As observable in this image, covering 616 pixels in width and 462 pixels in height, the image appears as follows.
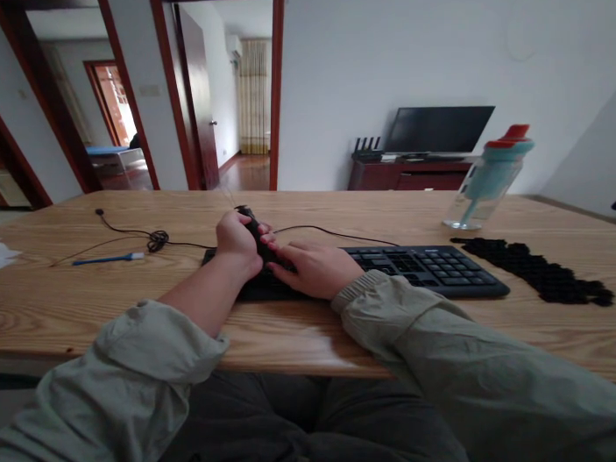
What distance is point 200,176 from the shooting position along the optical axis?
109.30 inches

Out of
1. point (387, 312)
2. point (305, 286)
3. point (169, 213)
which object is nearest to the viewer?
point (387, 312)

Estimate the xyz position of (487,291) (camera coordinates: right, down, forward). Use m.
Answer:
(0.237, 0.112, 0.413)

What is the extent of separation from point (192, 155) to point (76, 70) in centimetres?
425.4

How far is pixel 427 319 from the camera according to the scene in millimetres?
269

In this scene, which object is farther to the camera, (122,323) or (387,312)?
(387,312)

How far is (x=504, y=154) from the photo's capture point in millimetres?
577

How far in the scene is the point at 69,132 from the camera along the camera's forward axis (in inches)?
85.84

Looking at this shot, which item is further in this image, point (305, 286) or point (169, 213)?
point (169, 213)

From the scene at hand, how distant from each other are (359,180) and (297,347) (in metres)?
2.332

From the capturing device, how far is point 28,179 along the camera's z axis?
6.275ft

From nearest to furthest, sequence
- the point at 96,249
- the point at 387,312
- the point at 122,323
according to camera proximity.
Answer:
the point at 122,323 → the point at 387,312 → the point at 96,249

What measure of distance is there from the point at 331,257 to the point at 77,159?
3.066m

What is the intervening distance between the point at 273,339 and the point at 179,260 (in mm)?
255

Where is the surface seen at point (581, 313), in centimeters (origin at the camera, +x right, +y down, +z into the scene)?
(33.2, 14.0, 39.8)

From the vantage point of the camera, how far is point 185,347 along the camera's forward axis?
19.7cm

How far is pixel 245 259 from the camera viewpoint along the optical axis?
30.1 cm

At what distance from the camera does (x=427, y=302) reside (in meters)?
0.285

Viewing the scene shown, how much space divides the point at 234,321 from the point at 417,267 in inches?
11.56

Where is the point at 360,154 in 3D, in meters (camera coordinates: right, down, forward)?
(0.395, -0.817, 2.510)

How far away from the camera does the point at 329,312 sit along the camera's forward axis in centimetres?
33.0

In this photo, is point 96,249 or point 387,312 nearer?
point 387,312

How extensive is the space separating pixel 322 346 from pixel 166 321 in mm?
170
